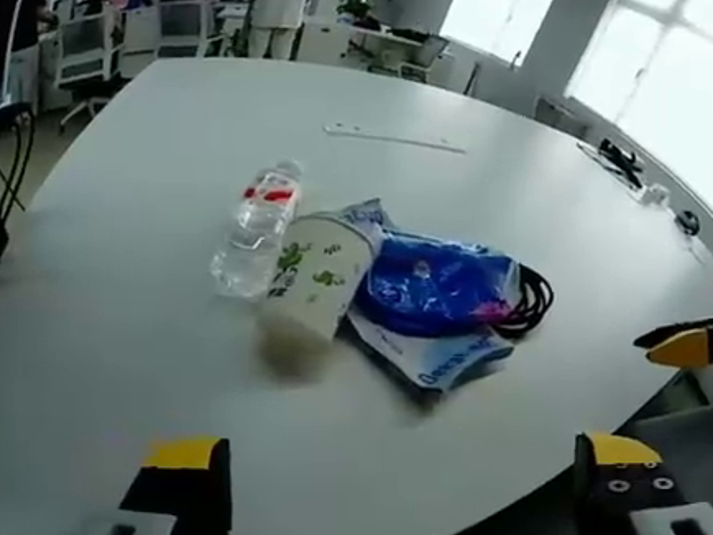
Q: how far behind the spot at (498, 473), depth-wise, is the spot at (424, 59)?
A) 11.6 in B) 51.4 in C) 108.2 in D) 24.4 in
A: C) 108.2 in
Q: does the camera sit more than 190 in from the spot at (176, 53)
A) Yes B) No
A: B) No
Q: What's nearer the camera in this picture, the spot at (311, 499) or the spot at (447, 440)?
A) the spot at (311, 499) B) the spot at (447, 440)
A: A) the spot at (311, 499)
